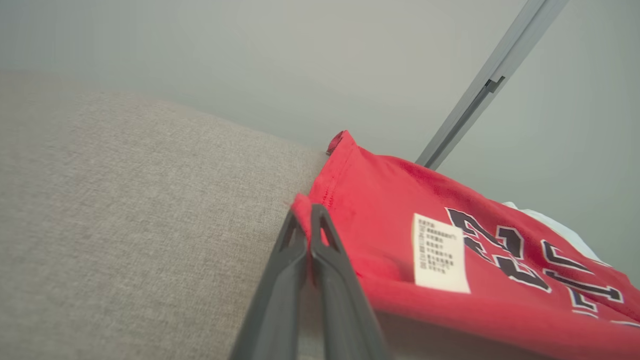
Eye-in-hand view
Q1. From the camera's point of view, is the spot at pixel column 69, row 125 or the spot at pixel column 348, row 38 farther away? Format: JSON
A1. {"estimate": "spot at pixel column 348, row 38"}

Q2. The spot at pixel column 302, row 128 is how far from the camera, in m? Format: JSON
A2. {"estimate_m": 0.572}

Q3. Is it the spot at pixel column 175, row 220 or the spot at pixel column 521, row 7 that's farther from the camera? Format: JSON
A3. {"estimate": "spot at pixel column 521, row 7"}

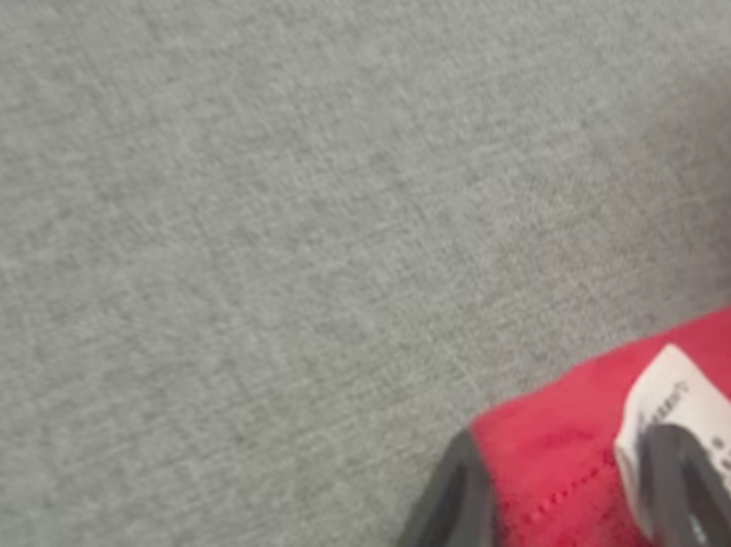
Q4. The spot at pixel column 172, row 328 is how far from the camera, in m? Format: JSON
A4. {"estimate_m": 0.114}

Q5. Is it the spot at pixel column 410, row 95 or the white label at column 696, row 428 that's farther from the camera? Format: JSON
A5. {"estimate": "spot at pixel column 410, row 95"}

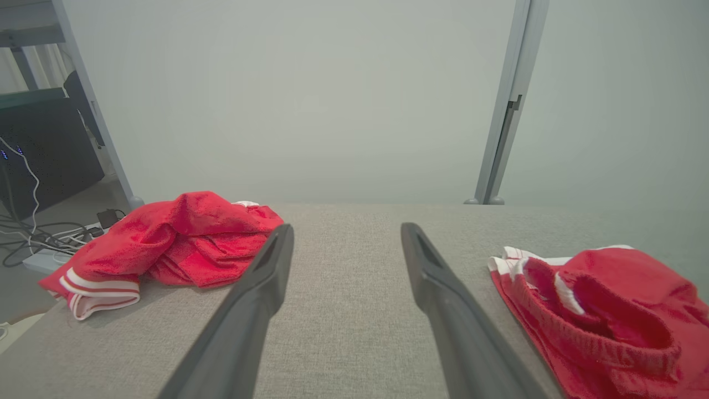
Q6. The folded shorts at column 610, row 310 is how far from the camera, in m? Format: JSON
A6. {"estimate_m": 0.173}

